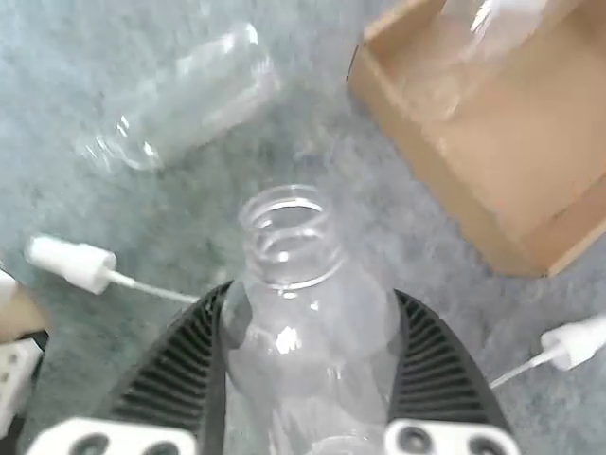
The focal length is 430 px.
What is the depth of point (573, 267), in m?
0.287
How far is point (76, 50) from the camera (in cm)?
27.6
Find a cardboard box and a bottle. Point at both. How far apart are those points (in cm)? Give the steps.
Cardboard box: at (514, 166), depth ≈ 28.9 cm
Bottle: at (215, 87), depth ≈ 27.9 cm
Gap across the image ≈ 20.6 cm
Depth gap = 28.9 − 27.9 = 1.0 cm
Distance = √(gap across the image² + depth gap²) = √(20.6² + 1.0²) = 20.6 cm
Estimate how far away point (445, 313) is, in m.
0.274
